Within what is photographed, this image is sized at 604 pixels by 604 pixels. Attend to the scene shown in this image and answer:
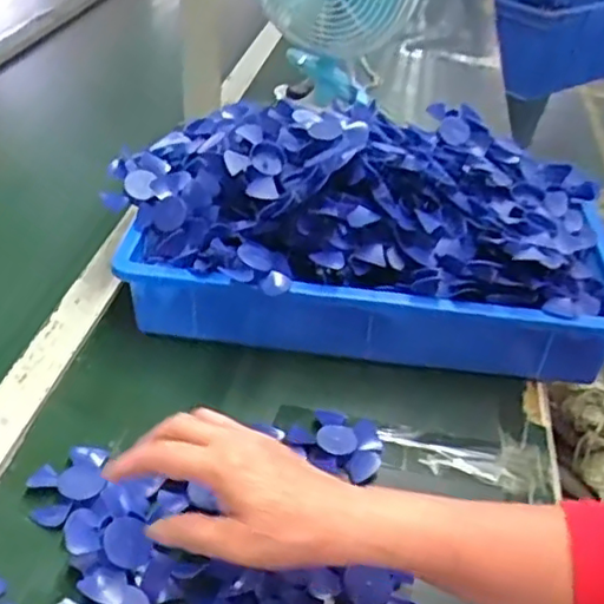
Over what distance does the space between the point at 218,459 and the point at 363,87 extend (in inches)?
32.07

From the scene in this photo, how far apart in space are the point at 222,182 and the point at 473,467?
308 mm

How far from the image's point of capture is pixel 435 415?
59.3 centimetres

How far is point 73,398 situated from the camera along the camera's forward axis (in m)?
0.578

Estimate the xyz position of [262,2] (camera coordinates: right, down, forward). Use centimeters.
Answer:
(-5.0, -37.5, 93.8)

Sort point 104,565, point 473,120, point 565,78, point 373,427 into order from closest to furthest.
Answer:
point 104,565 < point 373,427 < point 473,120 < point 565,78

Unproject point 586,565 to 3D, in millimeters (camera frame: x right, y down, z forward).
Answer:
(147, 136, 375)

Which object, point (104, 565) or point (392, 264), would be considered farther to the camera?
point (392, 264)

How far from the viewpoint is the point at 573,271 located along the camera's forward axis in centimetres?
60.9

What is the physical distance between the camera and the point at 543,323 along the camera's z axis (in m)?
0.581

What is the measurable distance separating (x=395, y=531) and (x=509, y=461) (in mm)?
197

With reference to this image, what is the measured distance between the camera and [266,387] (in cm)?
61.1

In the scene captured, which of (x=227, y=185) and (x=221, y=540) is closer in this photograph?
(x=221, y=540)

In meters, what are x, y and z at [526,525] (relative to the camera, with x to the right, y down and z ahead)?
(0.122, 0.121, 0.394)

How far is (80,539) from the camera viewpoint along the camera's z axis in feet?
1.444

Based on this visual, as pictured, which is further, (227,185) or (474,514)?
(227,185)

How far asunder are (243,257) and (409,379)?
0.576ft

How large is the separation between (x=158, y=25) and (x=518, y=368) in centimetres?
202.2

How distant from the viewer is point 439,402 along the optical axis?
60.2 centimetres

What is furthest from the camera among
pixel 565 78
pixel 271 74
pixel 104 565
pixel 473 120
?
pixel 565 78

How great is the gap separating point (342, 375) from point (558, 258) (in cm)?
20.0

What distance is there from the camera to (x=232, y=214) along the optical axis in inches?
24.82

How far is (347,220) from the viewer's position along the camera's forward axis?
0.590 metres
